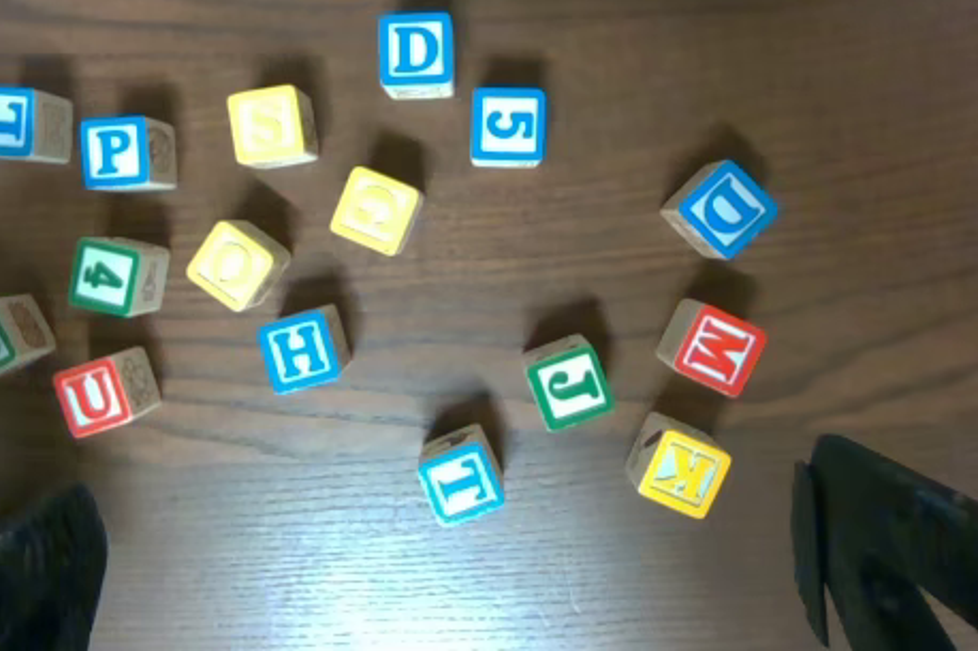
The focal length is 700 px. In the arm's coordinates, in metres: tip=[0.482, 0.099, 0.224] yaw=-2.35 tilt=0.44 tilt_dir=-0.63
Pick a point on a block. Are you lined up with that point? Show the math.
Block: at (718, 212)
Spot straight below the gripper: (467, 342)
Offset right in the picture: about 0.103 m
Offset up in the picture: about 0.057 m
Picture right, in the arm's axes = (cos(yaw), sin(yaw)) = (cos(-2.35), sin(-2.35)) = (-0.703, -0.711)
Picture up, in the arm's axes = (-sin(yaw), cos(yaw)) = (0.711, -0.703)
Move = offset right * picture right + offset up * picture up = 0.103 * (-0.703, -0.711) + 0.057 * (0.711, -0.703) = (-0.032, -0.113) m
Goal = tip + move = (0.482, 0.099) + (-0.032, -0.113) = (0.450, -0.014) m
Distance to move = sqrt((-0.032)^2 + (-0.113)^2) = 0.117 m
Lined up (within 0.02 m)? 0.117 >= 0.02, so no
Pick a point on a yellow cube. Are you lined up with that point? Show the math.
Yellow cube: at (381, 203)
Spot straight below the gripper: (467, 342)
Offset right in the picture: about -0.036 m
Offset up in the picture: about 0.061 m
Picture right, in the arm's axes = (cos(yaw), sin(yaw)) = (cos(-2.35), sin(-2.35)) = (-0.703, -0.711)
Picture up, in the arm's axes = (-sin(yaw), cos(yaw)) = (0.711, -0.703)
Move = offset right * picture right + offset up * picture up = -0.036 * (-0.703, -0.711) + 0.061 * (0.711, -0.703) = (0.069, -0.017) m
Goal = tip + move = (0.482, 0.099) + (0.069, -0.017) = (0.551, 0.082) m
Distance to move = sqrt(0.069^2 + (-0.017)^2) = 0.071 m
Lined up (within 0.02 m)? 0.071 >= 0.02, so no
